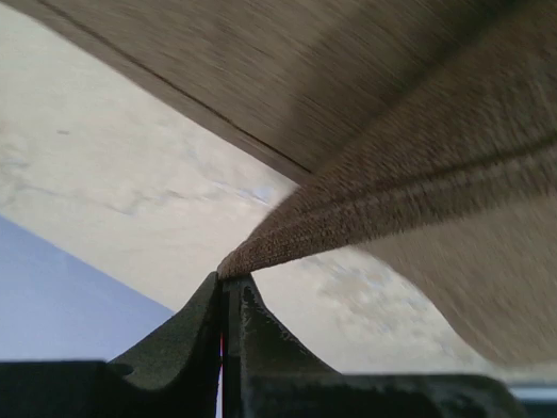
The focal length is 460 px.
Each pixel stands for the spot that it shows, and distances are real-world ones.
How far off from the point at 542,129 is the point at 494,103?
12mm

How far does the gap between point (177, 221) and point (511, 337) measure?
0.16 meters

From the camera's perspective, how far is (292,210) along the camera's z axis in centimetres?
13.7

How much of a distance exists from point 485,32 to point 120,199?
7.34 inches

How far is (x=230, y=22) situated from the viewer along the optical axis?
0.13m

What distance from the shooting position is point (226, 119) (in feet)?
0.53

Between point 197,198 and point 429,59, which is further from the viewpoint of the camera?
point 197,198

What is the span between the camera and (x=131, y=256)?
295mm

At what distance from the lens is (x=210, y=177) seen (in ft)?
0.64

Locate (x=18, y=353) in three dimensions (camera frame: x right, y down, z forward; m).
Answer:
(-0.187, 0.104, 0.319)

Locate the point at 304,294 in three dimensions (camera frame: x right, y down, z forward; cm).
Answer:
(1.4, 4.9, 26.3)

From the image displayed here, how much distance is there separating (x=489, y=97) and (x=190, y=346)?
0.09 m

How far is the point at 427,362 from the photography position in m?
0.29

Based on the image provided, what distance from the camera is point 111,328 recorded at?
0.35 metres

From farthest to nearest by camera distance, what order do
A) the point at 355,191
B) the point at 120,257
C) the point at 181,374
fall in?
the point at 120,257
the point at 355,191
the point at 181,374

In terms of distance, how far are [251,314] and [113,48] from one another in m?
0.10

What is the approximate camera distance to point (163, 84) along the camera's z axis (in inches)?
6.07

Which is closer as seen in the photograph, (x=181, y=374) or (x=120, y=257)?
(x=181, y=374)

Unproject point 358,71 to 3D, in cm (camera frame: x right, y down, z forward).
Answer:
(2.2, -3.8, 12.8)

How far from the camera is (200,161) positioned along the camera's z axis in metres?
0.19

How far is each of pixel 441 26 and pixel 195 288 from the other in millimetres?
240

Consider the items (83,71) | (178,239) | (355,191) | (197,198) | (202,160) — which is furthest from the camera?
(178,239)

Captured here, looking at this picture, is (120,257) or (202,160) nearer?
(202,160)
